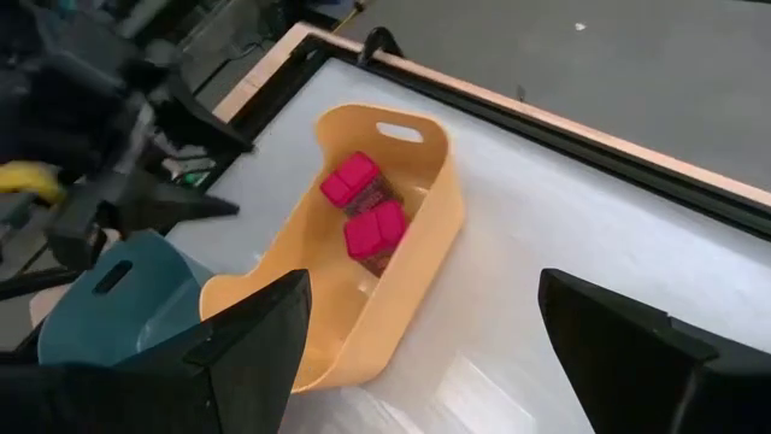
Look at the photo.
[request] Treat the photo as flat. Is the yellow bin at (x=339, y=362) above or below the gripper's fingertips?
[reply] The yellow bin at (x=339, y=362) appears below the gripper's fingertips in the photo.
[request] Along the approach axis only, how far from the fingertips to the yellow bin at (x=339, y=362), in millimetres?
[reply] The yellow bin at (x=339, y=362) is 151 mm ahead.
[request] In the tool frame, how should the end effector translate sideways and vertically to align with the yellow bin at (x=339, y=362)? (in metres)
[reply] You'd move 0.051 m to the left and 0.157 m down.
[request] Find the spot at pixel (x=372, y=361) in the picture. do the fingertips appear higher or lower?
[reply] In the picture, the fingertips appear higher than the spot at pixel (x=372, y=361).
